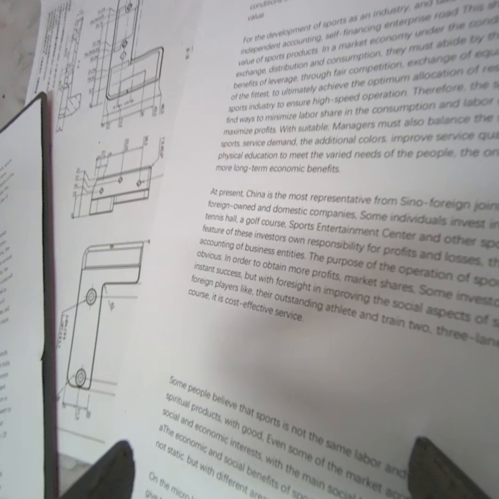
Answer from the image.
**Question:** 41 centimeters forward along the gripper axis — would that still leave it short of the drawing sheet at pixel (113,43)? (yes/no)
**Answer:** no

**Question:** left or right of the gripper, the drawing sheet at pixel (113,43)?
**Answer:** Going by the photo, left.

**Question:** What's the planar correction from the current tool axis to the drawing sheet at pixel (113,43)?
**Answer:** Shift 9.7 centimeters left and 11.9 centimeters up.

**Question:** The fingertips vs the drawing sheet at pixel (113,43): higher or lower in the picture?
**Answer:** The fingertips are lower in the picture.

